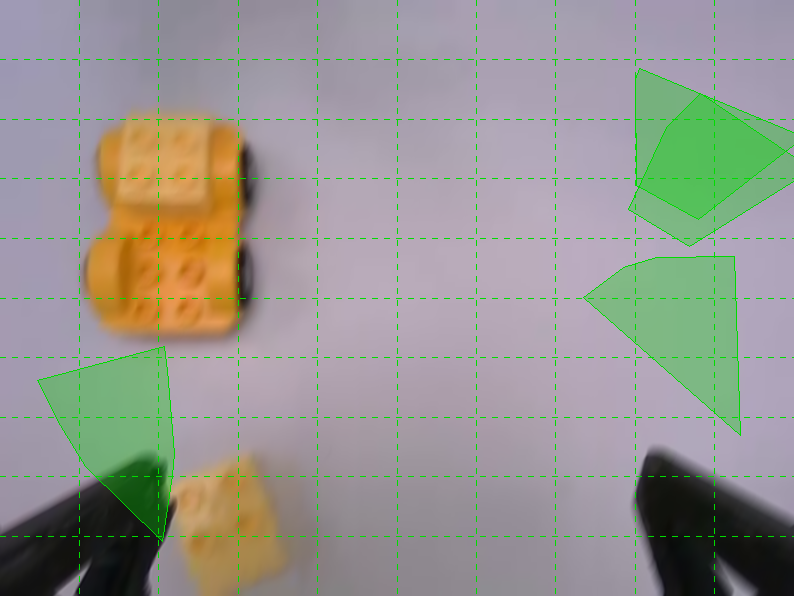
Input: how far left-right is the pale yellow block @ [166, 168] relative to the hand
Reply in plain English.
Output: Looks like 9.2 centimeters left.
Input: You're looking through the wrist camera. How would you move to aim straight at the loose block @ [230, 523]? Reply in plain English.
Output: Roughly 6.3 centimeters left and 7.8 centimeters down.
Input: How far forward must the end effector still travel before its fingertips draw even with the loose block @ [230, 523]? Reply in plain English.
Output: It's 5.5 centimeters.
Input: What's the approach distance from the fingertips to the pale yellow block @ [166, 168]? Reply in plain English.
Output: Roughly 12.1 centimeters ahead of the tips.
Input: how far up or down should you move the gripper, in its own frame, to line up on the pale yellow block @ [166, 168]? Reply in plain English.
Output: Just 3.8 centimeters up.
